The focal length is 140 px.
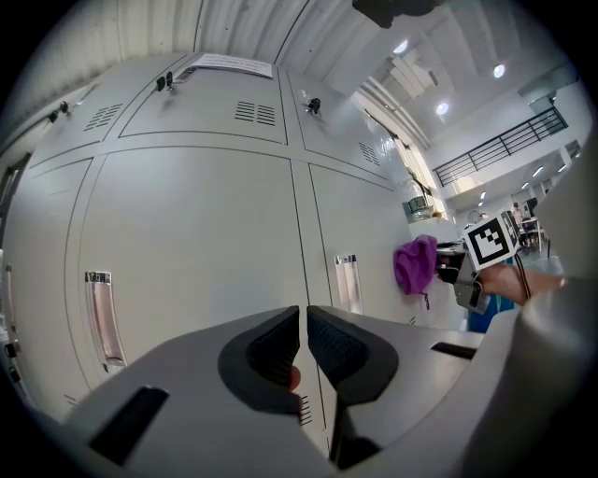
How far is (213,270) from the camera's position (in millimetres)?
118

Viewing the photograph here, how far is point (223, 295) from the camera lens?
0.383 feet

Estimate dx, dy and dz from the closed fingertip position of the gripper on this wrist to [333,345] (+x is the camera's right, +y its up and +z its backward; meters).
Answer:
(0.012, -0.012, 0.038)

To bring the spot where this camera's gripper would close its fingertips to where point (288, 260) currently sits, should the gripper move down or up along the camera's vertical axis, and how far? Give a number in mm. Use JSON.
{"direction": "up", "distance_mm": 29}

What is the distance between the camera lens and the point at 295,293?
0.148 meters

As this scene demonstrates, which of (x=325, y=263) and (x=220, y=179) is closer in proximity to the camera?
(x=220, y=179)

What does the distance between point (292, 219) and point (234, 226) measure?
0.222ft

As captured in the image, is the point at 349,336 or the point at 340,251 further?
the point at 340,251

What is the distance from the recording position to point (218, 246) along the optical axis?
0.409ft

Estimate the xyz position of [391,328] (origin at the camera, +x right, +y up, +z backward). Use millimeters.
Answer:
(52, -51, -64)

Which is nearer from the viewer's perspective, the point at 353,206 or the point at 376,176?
the point at 353,206

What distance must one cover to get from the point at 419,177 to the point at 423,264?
15.726 ft

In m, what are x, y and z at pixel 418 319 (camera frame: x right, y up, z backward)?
(0.297, -0.206, -0.264)

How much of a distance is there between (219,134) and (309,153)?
5.47 inches

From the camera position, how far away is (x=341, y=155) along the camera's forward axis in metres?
0.252

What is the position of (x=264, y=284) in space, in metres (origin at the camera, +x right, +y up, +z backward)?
(-0.035, -0.046, -0.136)

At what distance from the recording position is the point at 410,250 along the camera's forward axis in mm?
235

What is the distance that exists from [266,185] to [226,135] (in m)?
0.095

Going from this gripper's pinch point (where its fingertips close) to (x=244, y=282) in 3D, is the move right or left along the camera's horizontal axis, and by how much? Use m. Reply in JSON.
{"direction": "left", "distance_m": 0.062}

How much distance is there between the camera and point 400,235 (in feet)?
0.935

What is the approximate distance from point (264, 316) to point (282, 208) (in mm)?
118

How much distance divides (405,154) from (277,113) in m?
5.292

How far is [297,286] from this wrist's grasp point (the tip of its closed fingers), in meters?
0.043

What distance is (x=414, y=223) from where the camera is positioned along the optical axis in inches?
12.92

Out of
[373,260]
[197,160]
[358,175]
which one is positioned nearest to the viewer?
[197,160]

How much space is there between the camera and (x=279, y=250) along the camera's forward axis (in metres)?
0.152

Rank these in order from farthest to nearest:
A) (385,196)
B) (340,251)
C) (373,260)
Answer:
(385,196) > (373,260) > (340,251)
